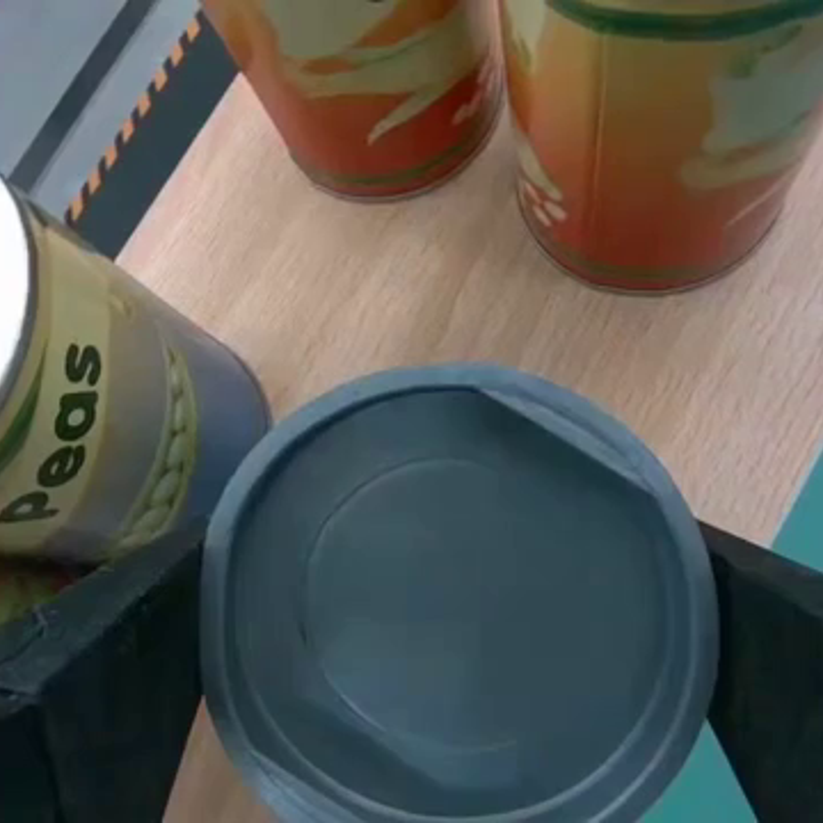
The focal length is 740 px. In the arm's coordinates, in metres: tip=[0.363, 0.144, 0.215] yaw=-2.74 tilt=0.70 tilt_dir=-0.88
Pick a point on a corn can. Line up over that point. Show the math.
Corn can: pixel (373, 76)
Spot straight below the gripper: (445, 547)
Gap right in the image ≈ -0.014 m
Gap up in the image ≈ 0.105 m
Image right, in the arm's axes = (cos(yaw), sin(yaw)) = (cos(-2.74), sin(-2.74)) = (-0.920, -0.391)
Image up, in the arm's axes = (-sin(yaw), cos(yaw)) = (0.391, -0.920)
Move = gap right * image right + gap up * image up = -0.014 * (-0.920, -0.391) + 0.105 * (0.391, -0.920) = (0.054, -0.091) m
New position = tip + move = (0.363, 0.144) + (0.054, -0.091) = (0.417, 0.053) m
Length of the move = sqrt(0.054^2 + (-0.091)^2) = 0.106 m
Already lined up (within 0.02 m)? 0.106 >= 0.02, so no
